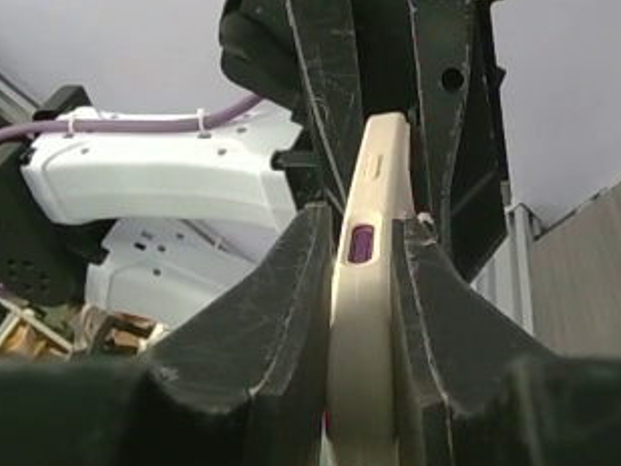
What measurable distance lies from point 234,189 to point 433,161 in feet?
0.689

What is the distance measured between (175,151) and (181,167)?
0.042 feet

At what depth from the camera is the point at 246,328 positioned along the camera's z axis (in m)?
0.092

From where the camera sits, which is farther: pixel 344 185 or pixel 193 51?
pixel 193 51

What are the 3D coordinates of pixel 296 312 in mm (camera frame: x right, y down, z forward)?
(-2, 9, 97)

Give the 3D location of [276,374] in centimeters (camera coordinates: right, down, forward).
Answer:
(-0.3, 1.3, 7.7)

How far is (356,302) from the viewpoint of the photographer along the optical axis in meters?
0.141

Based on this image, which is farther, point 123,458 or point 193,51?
point 193,51

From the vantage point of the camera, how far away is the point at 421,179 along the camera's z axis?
0.242 m

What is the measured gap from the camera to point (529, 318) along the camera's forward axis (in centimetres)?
69.3

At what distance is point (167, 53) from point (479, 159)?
58.1cm

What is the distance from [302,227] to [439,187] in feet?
0.374

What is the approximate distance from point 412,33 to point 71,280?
34.0 cm

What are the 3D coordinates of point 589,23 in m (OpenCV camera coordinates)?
(0.256, -0.191, 0.687)

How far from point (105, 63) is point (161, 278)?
1.201ft

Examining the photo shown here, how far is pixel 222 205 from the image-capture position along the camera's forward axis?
45.1cm

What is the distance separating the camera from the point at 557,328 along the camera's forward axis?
2.140 feet

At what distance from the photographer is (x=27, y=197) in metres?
0.495

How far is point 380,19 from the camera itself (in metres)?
0.271

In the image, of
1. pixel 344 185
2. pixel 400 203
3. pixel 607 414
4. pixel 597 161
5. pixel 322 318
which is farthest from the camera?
pixel 597 161

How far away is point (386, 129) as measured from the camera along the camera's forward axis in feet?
0.775

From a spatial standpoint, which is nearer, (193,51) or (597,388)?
(597,388)

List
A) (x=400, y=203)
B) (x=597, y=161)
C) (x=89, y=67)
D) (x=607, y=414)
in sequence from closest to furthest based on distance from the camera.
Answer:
(x=607, y=414), (x=400, y=203), (x=597, y=161), (x=89, y=67)
